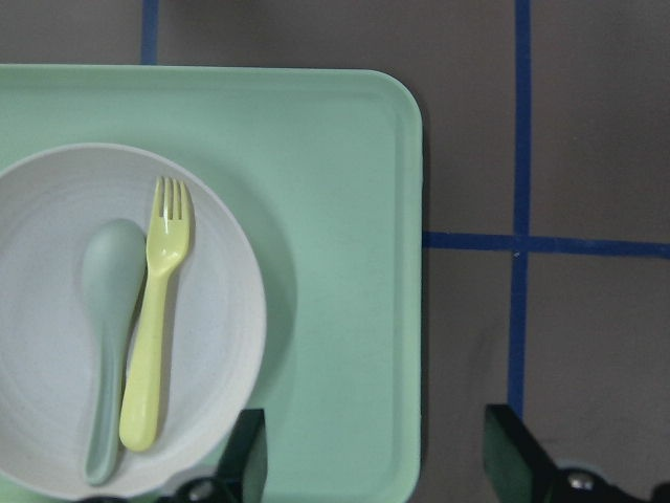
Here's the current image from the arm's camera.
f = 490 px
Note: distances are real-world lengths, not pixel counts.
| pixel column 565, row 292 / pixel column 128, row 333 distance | 0.268 m. |
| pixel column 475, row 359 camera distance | 0.297 m. |
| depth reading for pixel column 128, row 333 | 0.293 m. |
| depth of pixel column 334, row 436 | 0.294 m. |
